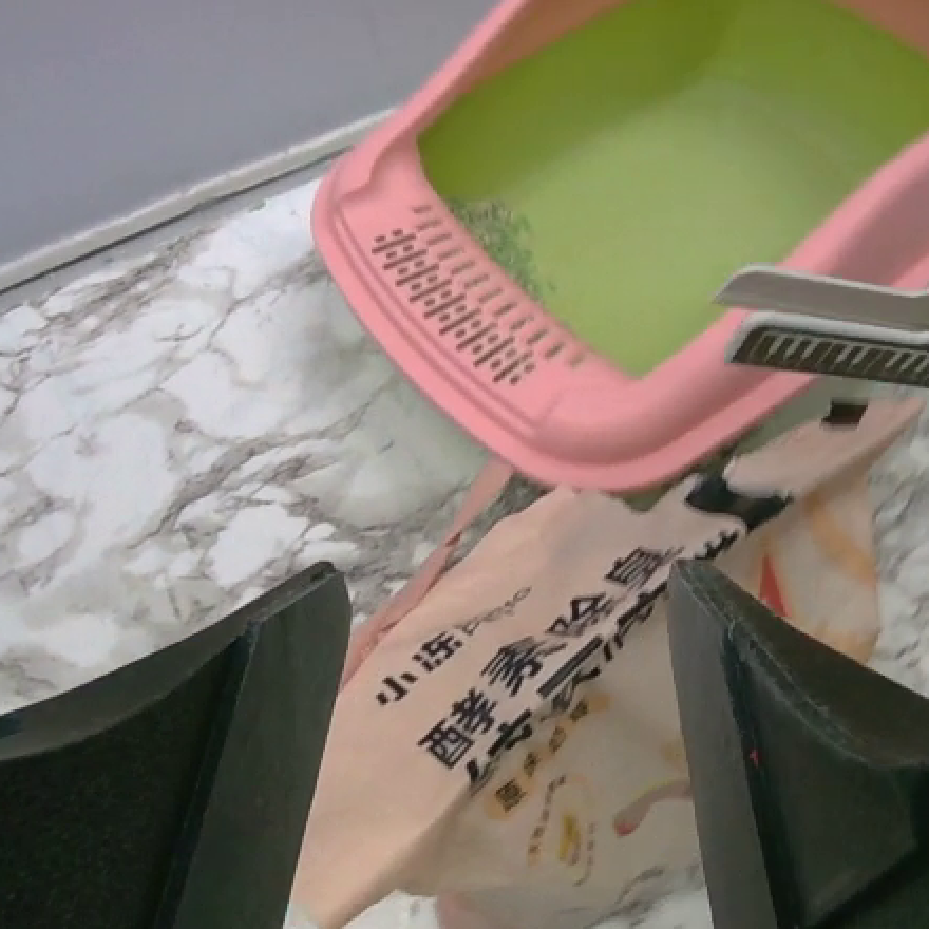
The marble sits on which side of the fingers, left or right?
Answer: Left
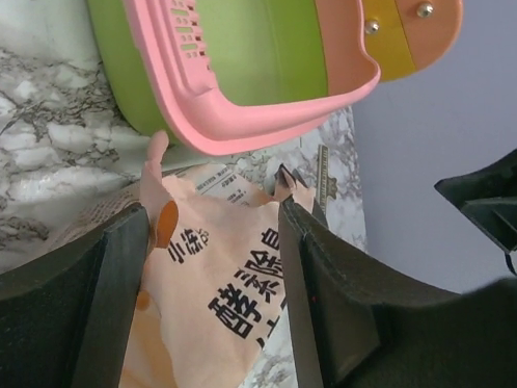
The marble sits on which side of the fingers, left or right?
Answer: Left
